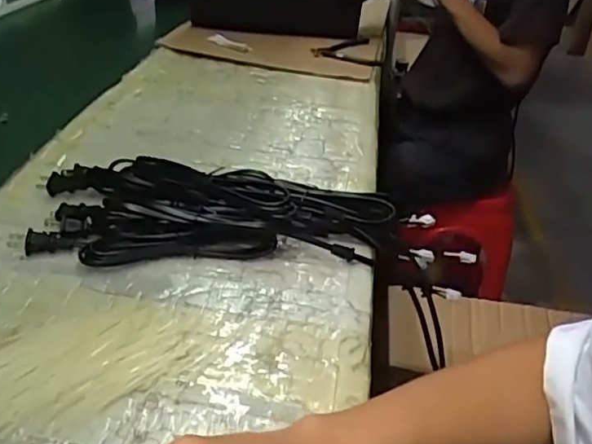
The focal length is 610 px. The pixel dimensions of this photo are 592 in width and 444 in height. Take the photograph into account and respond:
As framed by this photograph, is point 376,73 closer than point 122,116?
No

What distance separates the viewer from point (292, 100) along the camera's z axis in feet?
3.301

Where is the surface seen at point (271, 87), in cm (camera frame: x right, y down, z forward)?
(-4.2, -22.8, 104.4)

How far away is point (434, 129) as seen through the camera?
4.554ft

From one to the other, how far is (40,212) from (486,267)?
1210 millimetres

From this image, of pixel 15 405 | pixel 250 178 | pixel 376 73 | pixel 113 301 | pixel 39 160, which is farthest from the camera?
pixel 376 73

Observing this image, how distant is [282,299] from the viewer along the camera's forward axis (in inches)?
22.05

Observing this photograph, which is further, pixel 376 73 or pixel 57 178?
pixel 376 73

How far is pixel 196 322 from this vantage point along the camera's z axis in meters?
0.516

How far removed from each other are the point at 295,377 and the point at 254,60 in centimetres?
77.7

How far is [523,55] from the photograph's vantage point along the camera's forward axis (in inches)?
46.62

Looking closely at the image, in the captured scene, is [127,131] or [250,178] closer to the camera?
[250,178]

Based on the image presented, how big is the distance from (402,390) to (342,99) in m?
0.698

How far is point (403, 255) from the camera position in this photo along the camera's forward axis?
669mm

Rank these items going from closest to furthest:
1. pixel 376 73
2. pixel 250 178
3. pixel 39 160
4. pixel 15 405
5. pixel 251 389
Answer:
1. pixel 15 405
2. pixel 251 389
3. pixel 250 178
4. pixel 39 160
5. pixel 376 73

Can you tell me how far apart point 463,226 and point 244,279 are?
98.6 centimetres

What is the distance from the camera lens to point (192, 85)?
1.032 m

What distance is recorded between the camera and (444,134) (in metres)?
1.386

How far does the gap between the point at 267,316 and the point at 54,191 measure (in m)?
0.299

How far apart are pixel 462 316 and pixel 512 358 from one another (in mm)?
528

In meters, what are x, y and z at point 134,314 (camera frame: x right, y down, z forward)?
(-0.136, 0.078, 0.511)

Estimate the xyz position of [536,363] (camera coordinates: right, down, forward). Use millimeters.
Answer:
(160, 94, 414)

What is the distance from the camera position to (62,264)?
1.866 feet
